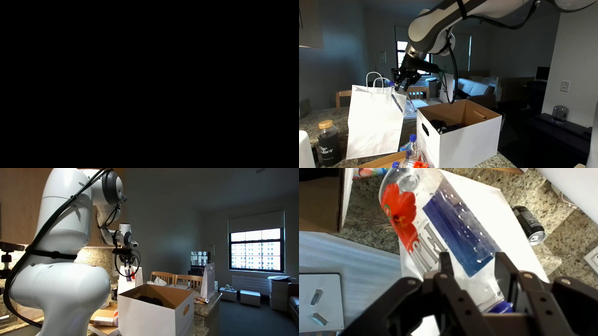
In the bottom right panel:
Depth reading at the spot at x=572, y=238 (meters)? 0.797 meters
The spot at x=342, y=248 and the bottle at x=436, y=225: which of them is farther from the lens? the spot at x=342, y=248
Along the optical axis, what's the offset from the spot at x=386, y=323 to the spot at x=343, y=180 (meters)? 0.149 meters
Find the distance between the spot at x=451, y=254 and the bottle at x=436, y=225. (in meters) 0.028 meters
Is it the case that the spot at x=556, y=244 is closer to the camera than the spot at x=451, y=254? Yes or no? no
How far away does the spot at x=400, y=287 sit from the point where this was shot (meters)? 0.113 meters
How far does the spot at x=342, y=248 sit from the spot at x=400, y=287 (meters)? 0.430 meters
